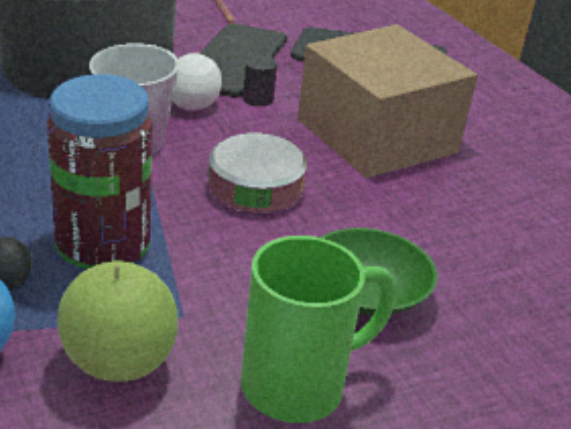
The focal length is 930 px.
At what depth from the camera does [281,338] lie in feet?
1.938

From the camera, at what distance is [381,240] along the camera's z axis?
771 mm

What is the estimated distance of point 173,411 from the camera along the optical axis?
62.6cm

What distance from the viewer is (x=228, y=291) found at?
731 millimetres

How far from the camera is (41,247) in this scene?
75.1 centimetres

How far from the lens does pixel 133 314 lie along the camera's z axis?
59.8 cm

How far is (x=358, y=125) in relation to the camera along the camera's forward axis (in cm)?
86.5

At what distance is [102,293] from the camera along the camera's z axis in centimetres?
60.2
